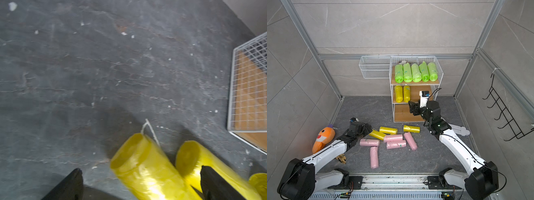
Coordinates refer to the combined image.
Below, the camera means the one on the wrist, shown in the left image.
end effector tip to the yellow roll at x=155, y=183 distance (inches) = 1.9
